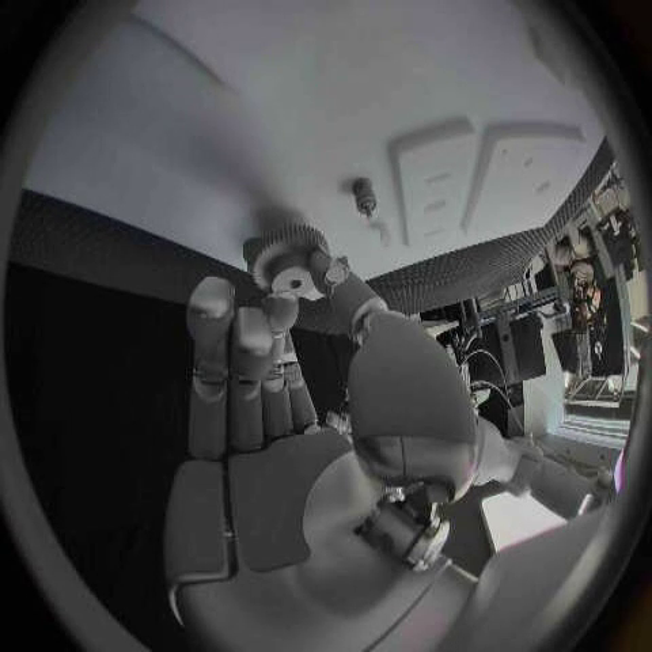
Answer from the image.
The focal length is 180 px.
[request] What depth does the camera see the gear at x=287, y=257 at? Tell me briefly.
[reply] 0.120 meters.
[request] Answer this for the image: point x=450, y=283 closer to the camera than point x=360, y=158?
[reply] No
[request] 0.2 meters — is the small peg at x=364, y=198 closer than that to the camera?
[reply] Yes
